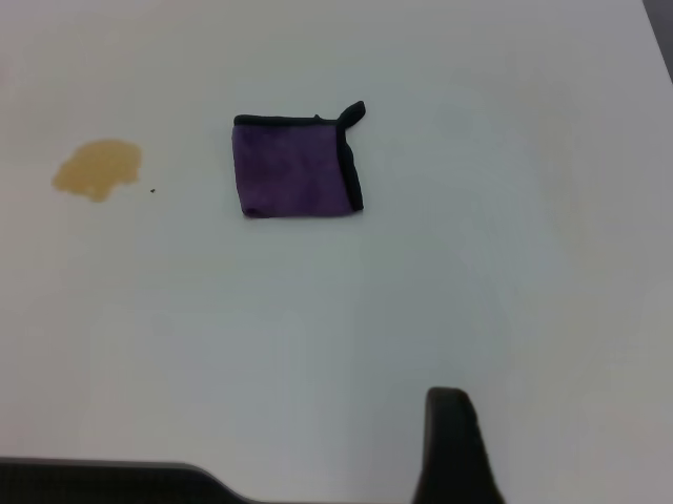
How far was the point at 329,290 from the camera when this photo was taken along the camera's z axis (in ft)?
1.771

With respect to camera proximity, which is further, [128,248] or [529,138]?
[529,138]

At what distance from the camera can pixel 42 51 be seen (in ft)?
2.259

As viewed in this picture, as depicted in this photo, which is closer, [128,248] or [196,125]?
[128,248]

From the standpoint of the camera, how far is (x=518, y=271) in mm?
553

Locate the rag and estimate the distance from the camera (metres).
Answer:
[293,167], 0.596 metres

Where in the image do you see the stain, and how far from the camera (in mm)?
(96,169), 605 mm

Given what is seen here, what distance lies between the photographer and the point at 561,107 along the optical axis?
0.657m

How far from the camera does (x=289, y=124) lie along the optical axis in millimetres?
626

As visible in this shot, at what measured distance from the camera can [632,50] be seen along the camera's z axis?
0.703 meters

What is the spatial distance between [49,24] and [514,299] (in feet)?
1.890

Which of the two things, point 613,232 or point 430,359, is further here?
point 613,232

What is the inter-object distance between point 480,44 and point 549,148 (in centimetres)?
15.8

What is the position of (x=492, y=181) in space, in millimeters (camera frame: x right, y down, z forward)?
(153, -72, 605)

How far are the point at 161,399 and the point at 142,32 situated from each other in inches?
16.79

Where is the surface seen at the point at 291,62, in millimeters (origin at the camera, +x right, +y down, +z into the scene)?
(-42, -209, 687)

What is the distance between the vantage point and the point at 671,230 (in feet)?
1.896

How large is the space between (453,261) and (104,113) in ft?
1.227

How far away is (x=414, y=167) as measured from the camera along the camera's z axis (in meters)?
0.612
